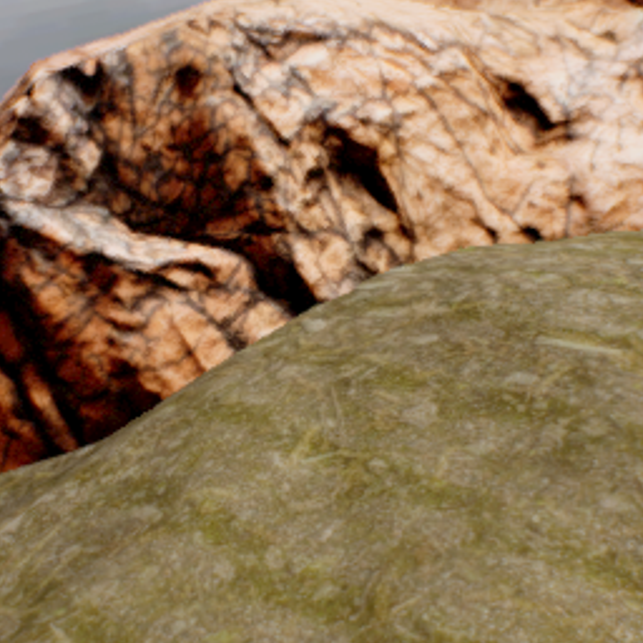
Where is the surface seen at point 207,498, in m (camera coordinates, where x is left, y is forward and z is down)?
(2.43, 16.70, 3.68)

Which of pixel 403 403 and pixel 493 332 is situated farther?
pixel 493 332

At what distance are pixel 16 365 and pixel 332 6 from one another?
17.2m

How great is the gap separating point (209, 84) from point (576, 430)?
17.3 meters

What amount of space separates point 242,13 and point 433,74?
7293 mm

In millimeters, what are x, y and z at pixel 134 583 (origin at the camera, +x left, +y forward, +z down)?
(3469, 14604, 4793)

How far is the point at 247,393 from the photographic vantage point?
2094 cm

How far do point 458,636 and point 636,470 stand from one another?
4.91 metres

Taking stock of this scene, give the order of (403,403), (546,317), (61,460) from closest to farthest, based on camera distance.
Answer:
1. (403,403)
2. (546,317)
3. (61,460)

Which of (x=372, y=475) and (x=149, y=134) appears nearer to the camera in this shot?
(x=372, y=475)

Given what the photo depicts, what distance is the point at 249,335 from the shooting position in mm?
25785

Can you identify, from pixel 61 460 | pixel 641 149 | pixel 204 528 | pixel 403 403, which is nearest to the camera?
pixel 204 528

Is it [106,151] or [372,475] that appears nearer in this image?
[372,475]

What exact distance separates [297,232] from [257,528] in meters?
12.5

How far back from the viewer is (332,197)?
2681cm

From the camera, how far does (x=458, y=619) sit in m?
12.0

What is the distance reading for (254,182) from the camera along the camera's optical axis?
26.0 meters

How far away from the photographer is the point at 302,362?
71.9 ft

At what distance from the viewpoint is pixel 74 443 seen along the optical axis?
2605 centimetres

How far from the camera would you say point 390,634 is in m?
12.1

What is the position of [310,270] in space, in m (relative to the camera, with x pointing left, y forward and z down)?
(0.45, 25.79, -1.67)

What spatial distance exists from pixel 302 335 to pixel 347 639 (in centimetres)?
1219

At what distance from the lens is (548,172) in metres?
31.1
